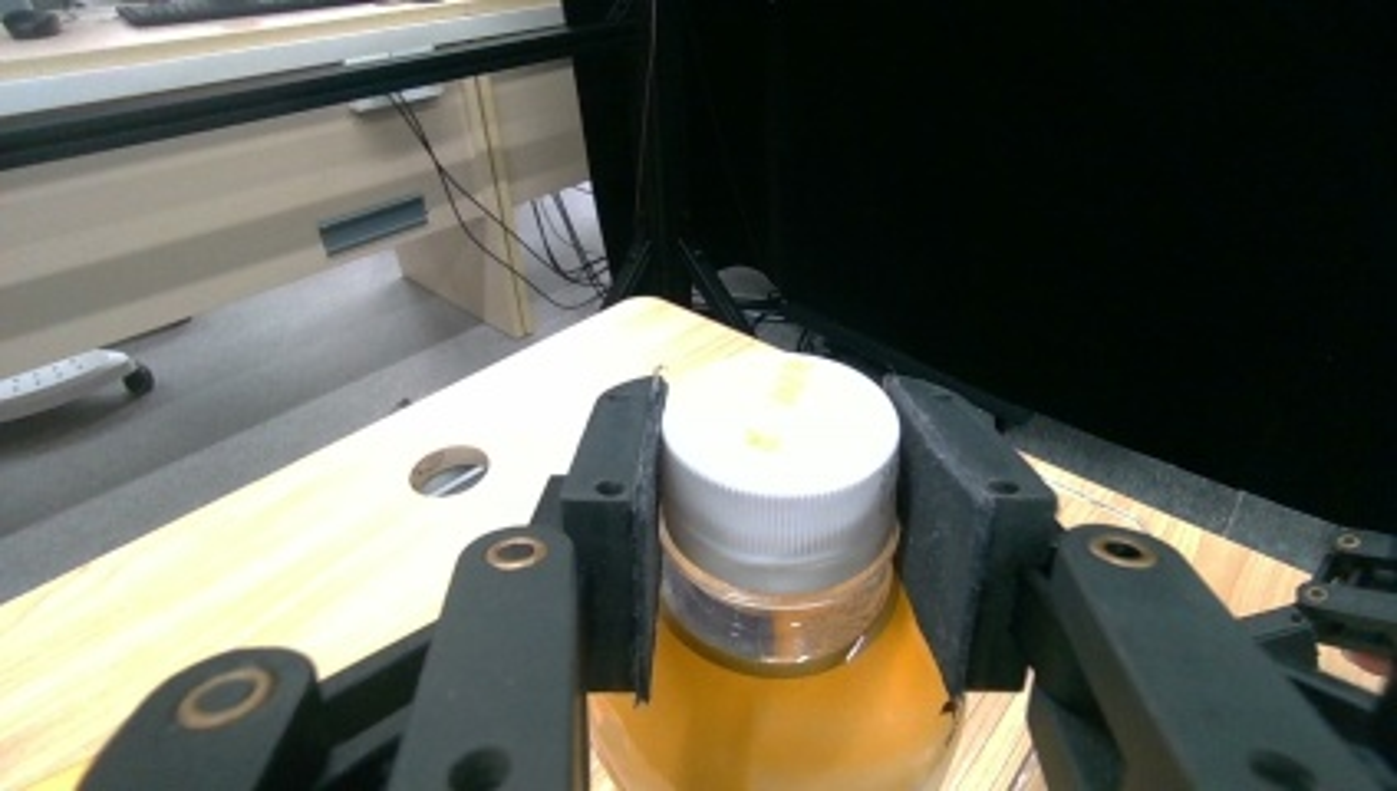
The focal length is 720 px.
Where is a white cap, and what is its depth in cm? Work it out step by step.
Position in the image: (779, 463)
Edges: (663, 472), (894, 472)
Size in the image = 894 - 663 = 231 px
Physical size ~ 2.6 cm
Distance = focal length * physical size / size in the image = 720 * 2.6 / 231 = 8.1 cm
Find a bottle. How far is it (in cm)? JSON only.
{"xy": [802, 700], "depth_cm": 8.0}
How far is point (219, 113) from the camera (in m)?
0.876
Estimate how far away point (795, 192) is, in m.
1.466
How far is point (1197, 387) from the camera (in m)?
1.098
